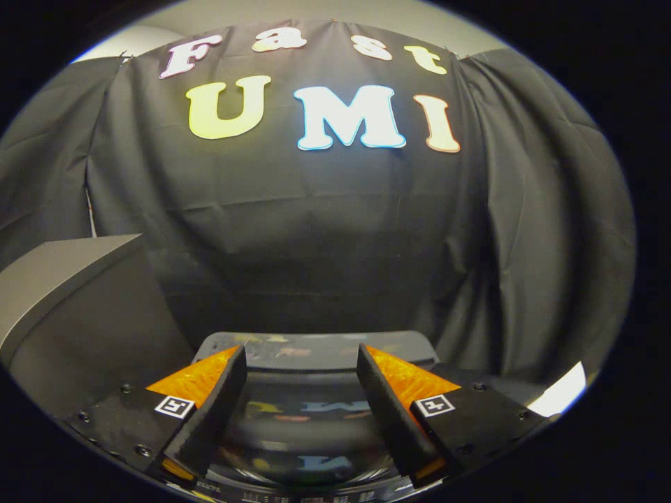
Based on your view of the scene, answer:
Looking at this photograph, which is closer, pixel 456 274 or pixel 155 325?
pixel 155 325

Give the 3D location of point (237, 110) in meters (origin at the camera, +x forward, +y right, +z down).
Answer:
(0.601, -0.316, -0.577)

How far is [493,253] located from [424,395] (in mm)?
800

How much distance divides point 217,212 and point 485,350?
1.175 m

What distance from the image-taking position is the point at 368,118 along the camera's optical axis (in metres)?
0.645

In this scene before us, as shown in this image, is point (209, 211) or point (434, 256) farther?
point (434, 256)

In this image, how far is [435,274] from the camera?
88.9 cm

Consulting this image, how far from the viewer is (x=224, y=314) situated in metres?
0.802

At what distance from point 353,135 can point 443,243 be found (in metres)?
0.571

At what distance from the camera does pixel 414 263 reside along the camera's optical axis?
32.84 inches

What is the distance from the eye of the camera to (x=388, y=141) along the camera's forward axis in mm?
678

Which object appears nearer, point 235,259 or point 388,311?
point 235,259

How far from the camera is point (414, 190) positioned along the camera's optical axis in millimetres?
743

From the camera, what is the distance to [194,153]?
0.613m

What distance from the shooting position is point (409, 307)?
2.970 ft

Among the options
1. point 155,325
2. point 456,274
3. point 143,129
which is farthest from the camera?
point 456,274

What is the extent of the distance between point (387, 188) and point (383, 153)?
0.141 metres

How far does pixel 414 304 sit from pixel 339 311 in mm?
327

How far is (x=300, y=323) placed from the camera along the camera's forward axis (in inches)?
33.11

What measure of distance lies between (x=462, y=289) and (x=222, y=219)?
1.018 metres

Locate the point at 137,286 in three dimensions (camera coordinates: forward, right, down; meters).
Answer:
(0.179, -0.217, 0.042)

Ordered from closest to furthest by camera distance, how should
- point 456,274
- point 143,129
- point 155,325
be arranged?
point 155,325 → point 143,129 → point 456,274

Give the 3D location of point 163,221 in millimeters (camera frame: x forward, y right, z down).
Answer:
(658, -622, -136)
